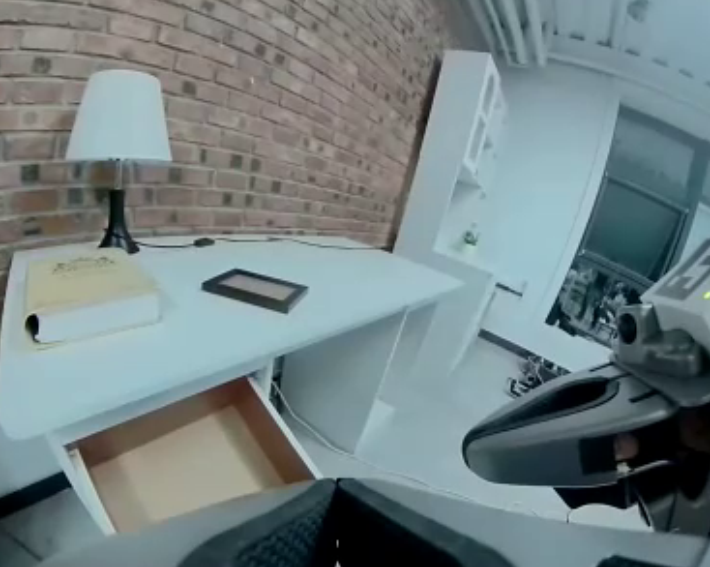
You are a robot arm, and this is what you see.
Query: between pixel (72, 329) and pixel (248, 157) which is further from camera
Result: It would be pixel (248, 157).
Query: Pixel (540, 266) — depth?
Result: That's 2.50 m.
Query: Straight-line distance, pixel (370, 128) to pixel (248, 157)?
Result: It comes to 0.69 m.
